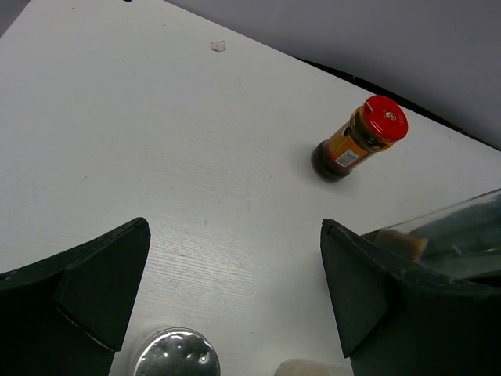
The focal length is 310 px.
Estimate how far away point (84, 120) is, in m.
0.392
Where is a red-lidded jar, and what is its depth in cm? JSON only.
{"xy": [376, 124], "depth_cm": 36.8}
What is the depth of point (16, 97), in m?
0.375
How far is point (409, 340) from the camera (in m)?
0.068
